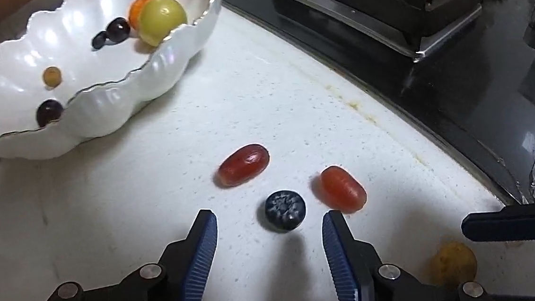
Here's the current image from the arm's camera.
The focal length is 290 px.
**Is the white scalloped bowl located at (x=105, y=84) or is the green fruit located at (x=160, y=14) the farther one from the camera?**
green fruit

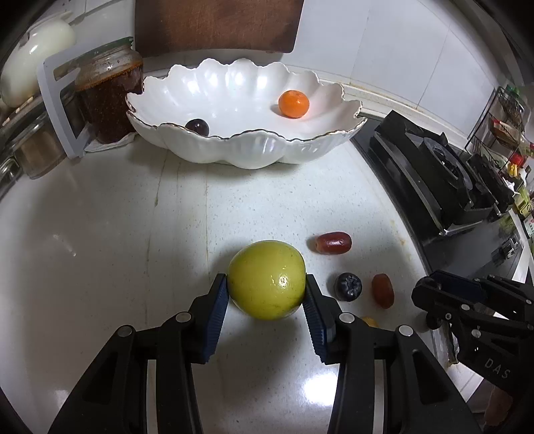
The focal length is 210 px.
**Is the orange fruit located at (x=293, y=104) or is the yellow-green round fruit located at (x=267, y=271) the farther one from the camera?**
orange fruit

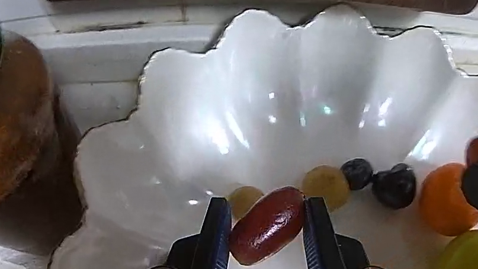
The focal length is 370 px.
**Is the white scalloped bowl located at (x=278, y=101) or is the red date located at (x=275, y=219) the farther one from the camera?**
white scalloped bowl

